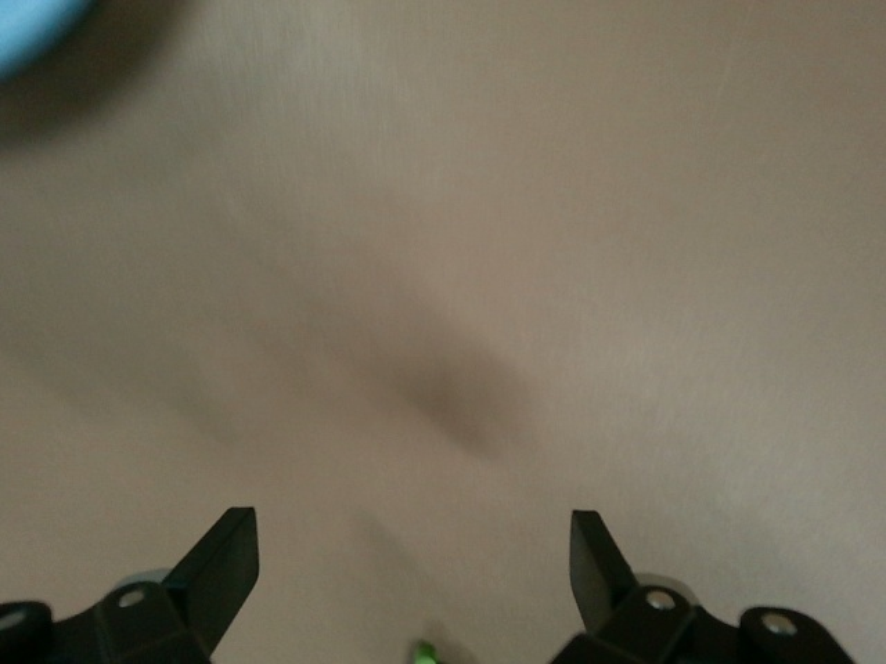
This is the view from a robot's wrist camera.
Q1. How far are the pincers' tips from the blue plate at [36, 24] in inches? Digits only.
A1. 7.5

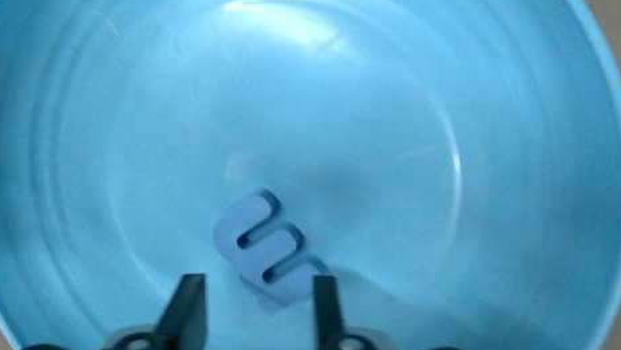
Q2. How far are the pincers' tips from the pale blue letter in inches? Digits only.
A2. 0.9

